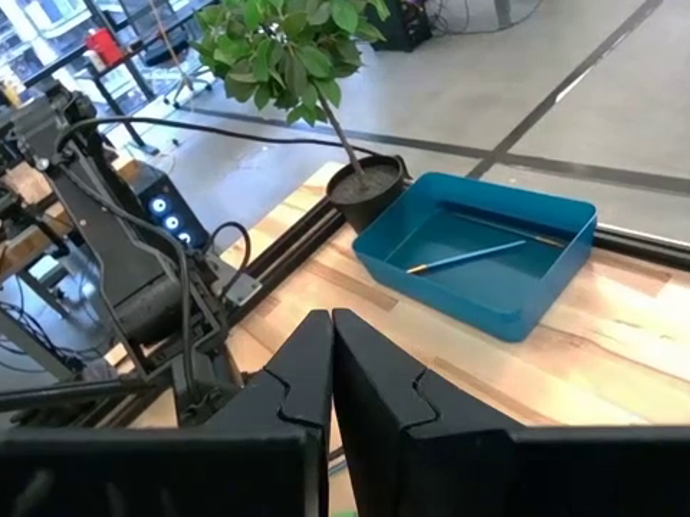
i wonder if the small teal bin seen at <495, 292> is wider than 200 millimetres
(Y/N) Y.
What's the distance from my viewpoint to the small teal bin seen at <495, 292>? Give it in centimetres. 58.0 centimetres.
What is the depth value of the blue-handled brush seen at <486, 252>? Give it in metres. 0.631 metres.
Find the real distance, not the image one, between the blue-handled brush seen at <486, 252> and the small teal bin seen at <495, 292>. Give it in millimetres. 73 millimetres.
